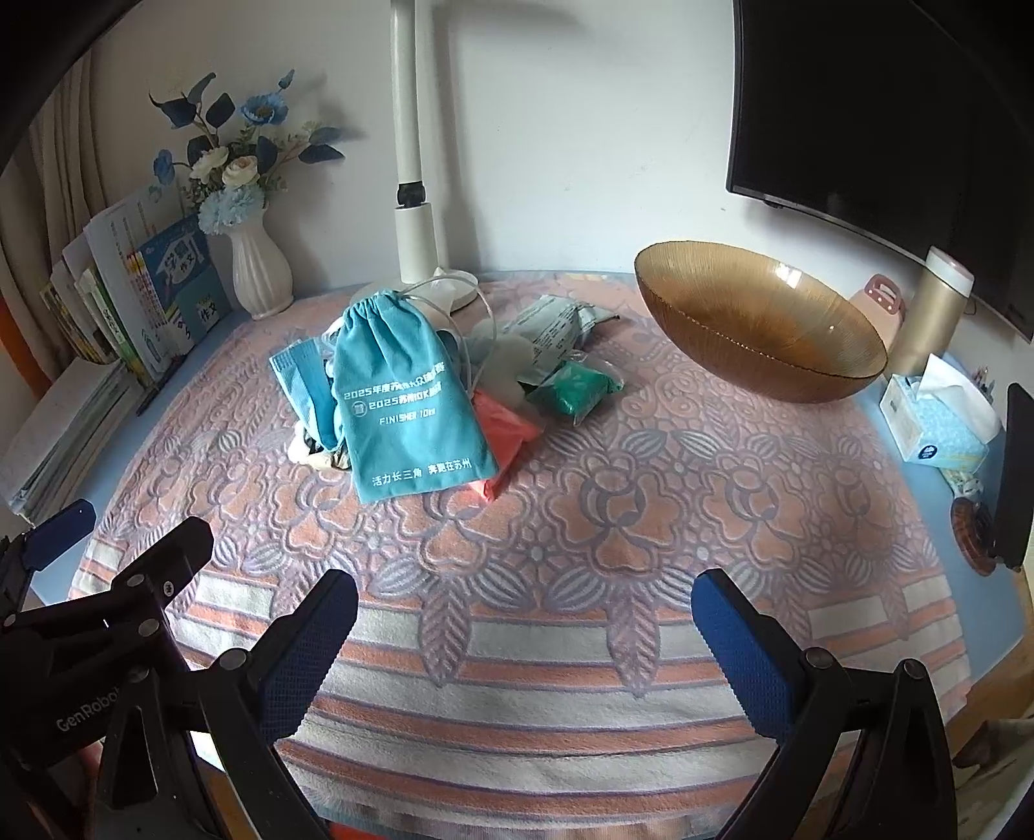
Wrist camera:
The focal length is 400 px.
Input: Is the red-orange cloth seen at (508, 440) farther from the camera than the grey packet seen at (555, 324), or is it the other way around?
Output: grey packet
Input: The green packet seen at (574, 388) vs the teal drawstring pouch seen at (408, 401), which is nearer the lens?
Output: teal drawstring pouch
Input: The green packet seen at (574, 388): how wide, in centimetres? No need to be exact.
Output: 4
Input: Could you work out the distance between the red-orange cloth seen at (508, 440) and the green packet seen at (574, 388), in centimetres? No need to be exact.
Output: 6
